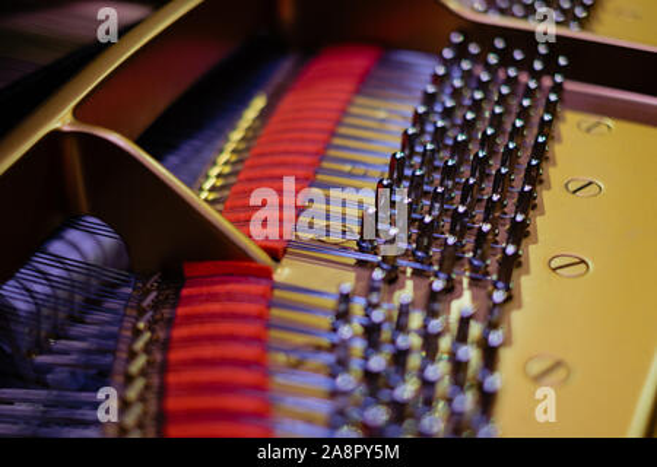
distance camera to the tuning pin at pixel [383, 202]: 0.60 meters.
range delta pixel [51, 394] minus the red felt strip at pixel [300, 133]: -0.13 meters.
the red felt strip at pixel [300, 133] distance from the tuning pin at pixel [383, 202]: 0.11 meters.
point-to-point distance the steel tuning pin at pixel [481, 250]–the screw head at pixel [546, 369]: 0.07 meters.
